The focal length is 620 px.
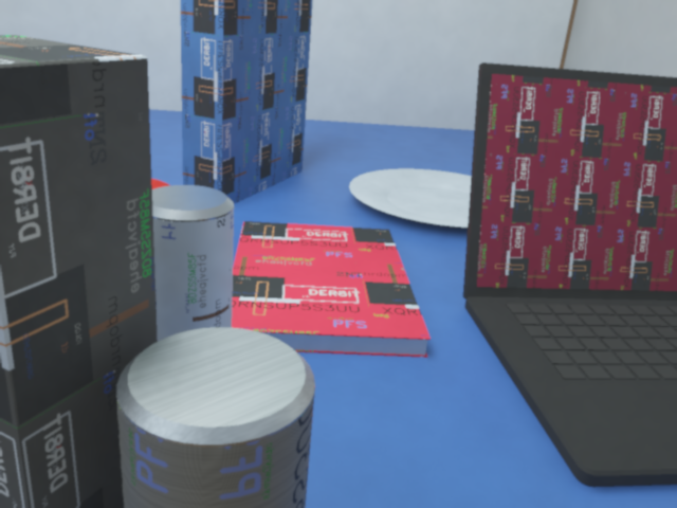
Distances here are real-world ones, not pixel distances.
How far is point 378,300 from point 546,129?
0.676 feet

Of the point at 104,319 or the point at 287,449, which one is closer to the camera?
the point at 287,449

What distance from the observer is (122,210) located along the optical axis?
0.786 feet

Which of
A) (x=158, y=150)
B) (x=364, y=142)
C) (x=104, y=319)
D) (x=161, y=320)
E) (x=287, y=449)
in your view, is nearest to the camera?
(x=287, y=449)

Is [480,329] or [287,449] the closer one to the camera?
[287,449]

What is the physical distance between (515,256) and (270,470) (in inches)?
14.84

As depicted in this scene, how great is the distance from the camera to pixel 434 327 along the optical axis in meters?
0.510

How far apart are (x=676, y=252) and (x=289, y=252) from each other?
1.160ft

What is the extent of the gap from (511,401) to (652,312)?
0.200 m

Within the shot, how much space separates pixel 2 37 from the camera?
9.71 inches

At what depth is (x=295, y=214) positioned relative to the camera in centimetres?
73.6

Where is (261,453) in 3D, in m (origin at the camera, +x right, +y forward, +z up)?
(-0.026, 0.213, -0.068)

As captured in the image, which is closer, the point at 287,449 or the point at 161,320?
the point at 287,449

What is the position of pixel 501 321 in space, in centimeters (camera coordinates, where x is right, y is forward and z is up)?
(13.3, 50.4, -5.4)

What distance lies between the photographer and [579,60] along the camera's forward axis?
4.076 feet

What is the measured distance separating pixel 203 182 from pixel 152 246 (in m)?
0.476

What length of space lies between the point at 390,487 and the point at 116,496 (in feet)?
0.468

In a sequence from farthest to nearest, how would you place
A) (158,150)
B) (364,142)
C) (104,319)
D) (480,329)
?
(364,142) → (158,150) → (480,329) → (104,319)

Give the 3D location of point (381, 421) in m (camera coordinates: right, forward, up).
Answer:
(0.027, 0.392, -0.106)

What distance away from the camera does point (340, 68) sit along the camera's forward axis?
1.242 metres

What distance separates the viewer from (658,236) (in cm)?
56.0

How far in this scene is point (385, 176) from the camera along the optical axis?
0.879 m

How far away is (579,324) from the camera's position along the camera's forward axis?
1.668 ft
